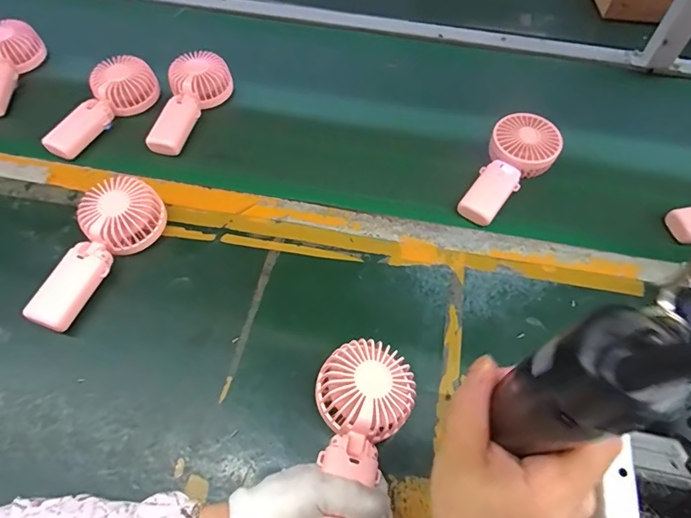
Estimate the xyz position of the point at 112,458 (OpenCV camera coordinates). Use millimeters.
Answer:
(-206, 177, 392)

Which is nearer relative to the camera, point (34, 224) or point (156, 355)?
point (156, 355)

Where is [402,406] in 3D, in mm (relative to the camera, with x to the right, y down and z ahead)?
(51, 132, 397)

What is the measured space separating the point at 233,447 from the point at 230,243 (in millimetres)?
227

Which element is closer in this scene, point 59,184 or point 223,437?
point 223,437

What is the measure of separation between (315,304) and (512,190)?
0.29 metres

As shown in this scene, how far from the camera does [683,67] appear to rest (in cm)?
73.2

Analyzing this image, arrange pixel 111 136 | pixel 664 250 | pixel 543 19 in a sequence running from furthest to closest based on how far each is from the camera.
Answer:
pixel 543 19 > pixel 111 136 > pixel 664 250

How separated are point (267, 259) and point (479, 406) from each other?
0.34 m

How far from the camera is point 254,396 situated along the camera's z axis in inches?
16.95

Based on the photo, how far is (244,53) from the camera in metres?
0.73

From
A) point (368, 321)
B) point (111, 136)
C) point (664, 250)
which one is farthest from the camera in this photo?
point (111, 136)

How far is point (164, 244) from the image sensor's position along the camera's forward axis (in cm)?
51.9

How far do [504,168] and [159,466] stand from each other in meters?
0.51

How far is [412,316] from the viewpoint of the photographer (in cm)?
48.1

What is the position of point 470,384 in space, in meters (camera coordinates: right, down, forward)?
(0.063, 0.064, 0.225)

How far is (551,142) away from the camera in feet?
1.90

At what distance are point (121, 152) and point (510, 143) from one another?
531 mm

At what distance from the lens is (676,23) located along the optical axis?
2.232 ft

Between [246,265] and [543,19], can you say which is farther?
[543,19]

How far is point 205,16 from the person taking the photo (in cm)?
76.7

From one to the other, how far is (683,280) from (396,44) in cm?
54.4

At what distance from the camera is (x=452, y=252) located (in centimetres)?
52.6
